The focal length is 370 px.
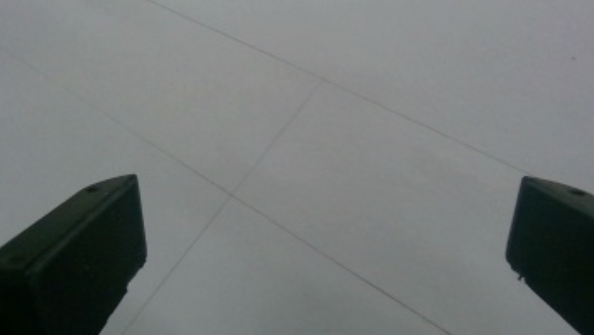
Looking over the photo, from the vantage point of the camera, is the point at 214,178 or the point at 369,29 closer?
the point at 214,178

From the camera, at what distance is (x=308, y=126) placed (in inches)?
8.50

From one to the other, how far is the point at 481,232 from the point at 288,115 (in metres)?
0.12

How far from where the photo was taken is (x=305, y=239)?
186 mm

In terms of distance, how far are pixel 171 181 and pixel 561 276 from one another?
18.0cm

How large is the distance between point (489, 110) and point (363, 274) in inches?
4.74

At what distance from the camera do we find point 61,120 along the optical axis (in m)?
0.23

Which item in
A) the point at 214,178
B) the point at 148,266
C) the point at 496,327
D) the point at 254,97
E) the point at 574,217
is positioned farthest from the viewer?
the point at 254,97

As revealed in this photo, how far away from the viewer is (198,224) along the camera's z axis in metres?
0.19

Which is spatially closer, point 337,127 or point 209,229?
point 209,229

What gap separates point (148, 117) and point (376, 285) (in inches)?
6.52

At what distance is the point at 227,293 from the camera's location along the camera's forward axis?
17.6cm

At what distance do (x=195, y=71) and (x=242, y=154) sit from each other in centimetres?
7.4

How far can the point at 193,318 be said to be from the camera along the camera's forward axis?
172 millimetres

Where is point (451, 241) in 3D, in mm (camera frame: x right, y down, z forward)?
(75, 36, 180)

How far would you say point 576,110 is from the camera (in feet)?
0.68

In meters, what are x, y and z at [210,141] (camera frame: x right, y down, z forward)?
(-0.051, -0.015, 0.216)

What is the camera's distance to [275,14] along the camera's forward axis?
261 mm

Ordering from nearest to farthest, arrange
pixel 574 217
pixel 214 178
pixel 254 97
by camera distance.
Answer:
pixel 574 217 < pixel 214 178 < pixel 254 97

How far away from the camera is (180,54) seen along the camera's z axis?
25.0 cm

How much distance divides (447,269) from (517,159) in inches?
2.87

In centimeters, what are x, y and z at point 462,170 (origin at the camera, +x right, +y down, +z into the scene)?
(8.8, 0.1, 19.6)

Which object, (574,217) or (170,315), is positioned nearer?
(574,217)
